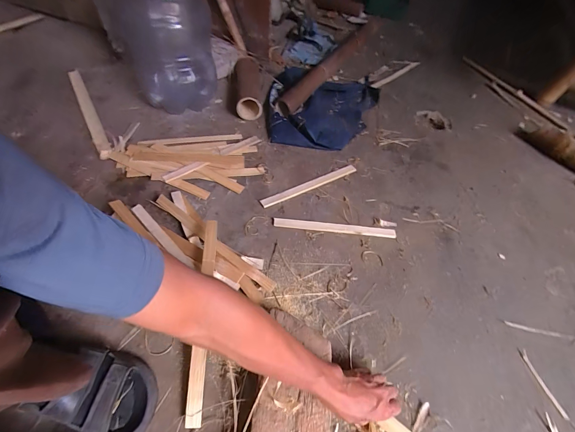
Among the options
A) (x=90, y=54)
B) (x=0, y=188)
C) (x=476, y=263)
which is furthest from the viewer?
(x=90, y=54)

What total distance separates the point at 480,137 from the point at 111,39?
4.501 ft

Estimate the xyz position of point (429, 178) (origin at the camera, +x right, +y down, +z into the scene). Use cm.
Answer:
(41.5, -11.0, 80.6)

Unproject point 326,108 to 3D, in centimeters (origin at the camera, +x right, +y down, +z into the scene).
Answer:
(13.1, -36.5, 93.7)

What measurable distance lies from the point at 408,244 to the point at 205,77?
902 millimetres

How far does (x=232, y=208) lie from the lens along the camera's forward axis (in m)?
0.704

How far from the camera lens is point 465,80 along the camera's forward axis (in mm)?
1105

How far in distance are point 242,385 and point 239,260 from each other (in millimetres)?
231

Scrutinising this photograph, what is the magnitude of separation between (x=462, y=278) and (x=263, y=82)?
925 mm

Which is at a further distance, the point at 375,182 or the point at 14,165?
the point at 375,182

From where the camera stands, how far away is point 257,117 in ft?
3.013

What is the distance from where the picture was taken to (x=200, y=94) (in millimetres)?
1016

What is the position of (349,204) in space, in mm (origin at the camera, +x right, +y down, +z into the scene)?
(164, -30, 730)

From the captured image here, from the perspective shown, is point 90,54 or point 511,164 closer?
point 511,164

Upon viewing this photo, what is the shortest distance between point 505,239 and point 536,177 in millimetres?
288

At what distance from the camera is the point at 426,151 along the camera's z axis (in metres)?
0.874

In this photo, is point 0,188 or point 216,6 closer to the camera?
point 0,188

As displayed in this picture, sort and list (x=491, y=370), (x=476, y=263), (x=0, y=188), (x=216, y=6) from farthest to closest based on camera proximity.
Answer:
(x=216, y=6), (x=476, y=263), (x=491, y=370), (x=0, y=188)

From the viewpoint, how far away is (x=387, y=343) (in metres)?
0.539

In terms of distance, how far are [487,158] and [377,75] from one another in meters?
0.507

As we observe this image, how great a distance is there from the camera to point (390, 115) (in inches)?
37.66

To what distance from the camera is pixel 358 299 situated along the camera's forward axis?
579 mm

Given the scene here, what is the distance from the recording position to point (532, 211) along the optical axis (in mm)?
773
